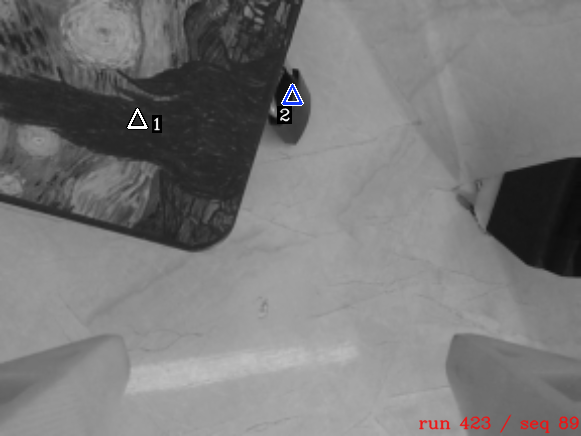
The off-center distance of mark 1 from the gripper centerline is 2.0 in to the left.
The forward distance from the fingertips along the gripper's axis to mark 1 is 2.1 in.
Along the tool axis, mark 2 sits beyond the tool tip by 4.9 in.
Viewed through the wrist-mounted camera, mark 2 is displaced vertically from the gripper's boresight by 2.0 in up.
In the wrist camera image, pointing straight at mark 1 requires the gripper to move up.
